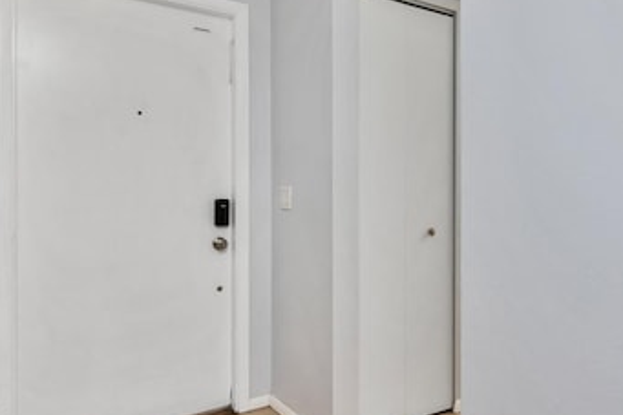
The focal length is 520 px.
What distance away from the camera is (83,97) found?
2492 mm

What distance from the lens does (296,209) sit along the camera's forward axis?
2546 millimetres

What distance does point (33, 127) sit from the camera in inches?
95.4

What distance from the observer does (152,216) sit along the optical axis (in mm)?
2614

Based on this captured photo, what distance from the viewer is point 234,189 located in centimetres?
275

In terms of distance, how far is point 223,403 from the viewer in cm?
278

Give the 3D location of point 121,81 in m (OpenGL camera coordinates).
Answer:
(-0.83, 0.57, -2.55)

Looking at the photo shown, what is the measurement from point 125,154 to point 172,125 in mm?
251

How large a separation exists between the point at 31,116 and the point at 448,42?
190 cm

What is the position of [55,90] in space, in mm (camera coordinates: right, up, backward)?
(-1055, 494, -2455)

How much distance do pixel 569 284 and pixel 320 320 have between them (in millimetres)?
1358

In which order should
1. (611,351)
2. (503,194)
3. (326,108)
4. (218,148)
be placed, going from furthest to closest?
(218,148)
(326,108)
(503,194)
(611,351)

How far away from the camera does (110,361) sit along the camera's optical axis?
256 cm

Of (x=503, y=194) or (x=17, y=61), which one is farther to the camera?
(x=17, y=61)

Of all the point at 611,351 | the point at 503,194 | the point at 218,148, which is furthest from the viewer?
the point at 218,148

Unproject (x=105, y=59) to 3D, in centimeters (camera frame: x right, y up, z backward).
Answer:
(-88, 65, -253)

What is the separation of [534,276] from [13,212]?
6.85 feet

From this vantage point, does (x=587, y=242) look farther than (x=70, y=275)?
No

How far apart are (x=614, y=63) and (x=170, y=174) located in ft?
6.77

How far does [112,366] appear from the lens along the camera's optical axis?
2.56 metres

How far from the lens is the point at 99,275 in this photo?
8.31ft

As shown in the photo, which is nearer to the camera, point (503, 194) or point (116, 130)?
point (503, 194)

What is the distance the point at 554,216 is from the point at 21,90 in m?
2.20
